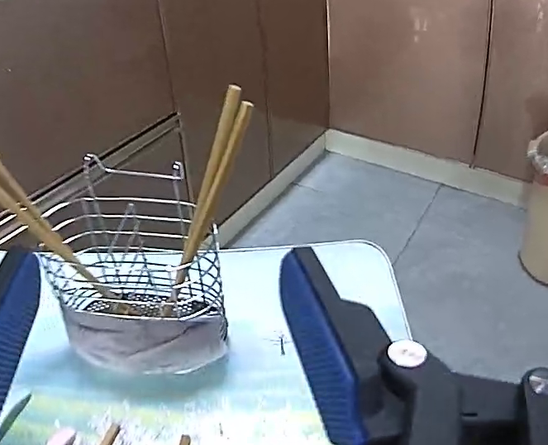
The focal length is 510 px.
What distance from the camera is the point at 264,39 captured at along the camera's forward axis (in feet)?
3.50

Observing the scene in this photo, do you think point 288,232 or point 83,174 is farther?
point 288,232

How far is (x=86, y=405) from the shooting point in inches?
16.06

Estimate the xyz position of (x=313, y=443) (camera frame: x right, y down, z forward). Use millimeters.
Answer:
(39, 180, 386)

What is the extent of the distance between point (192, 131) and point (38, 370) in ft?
2.06

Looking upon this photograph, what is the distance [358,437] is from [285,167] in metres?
1.28

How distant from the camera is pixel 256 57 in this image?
106.3 cm

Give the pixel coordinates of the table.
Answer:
(342, 275)

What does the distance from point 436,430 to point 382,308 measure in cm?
42.9

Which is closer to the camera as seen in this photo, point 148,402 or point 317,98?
point 148,402

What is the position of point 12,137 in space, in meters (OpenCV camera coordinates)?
(-0.362, -0.111, 0.633)

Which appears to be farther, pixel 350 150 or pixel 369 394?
pixel 350 150

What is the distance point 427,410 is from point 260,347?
397 millimetres

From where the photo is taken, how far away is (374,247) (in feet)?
1.83

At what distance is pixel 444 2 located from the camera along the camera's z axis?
1080mm

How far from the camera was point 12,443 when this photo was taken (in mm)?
368

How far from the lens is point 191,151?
98.3 cm

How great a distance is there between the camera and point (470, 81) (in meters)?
1.16
